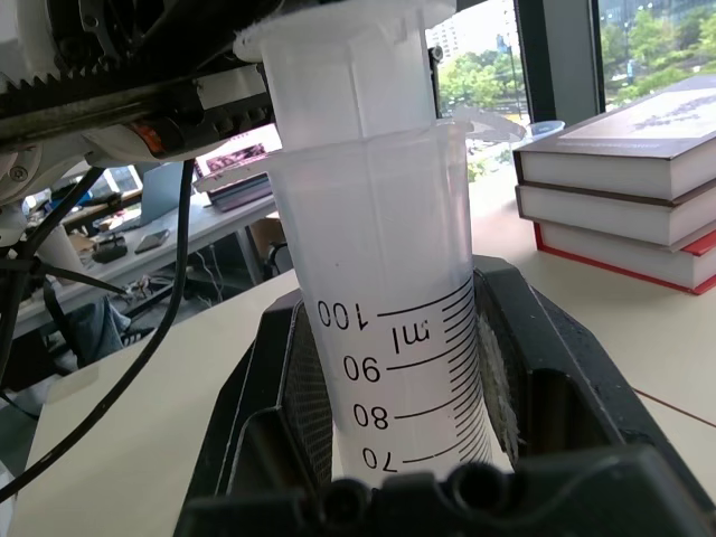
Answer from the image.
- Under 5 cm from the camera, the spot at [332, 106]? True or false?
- false
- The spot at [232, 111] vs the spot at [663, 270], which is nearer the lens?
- the spot at [232, 111]
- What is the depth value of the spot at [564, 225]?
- 42.2 cm
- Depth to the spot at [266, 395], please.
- 6.4 cm
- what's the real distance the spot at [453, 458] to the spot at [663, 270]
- 37.0 cm
